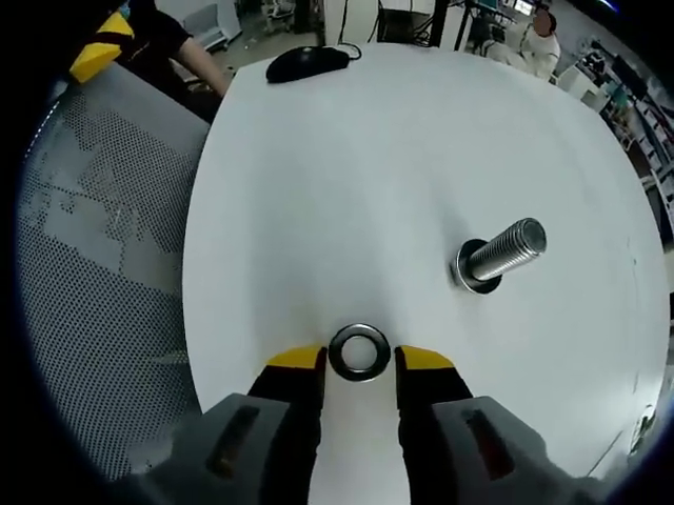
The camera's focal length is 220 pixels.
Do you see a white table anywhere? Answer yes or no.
Yes

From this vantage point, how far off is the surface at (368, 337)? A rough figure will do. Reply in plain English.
The distance between the lens and the surface at (368, 337) is 13 cm.

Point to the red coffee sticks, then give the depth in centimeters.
The camera can't see the red coffee sticks from here.

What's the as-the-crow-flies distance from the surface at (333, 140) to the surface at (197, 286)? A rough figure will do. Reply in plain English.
Measured point to point, the surface at (333, 140) and the surface at (197, 286) are 16 cm apart.

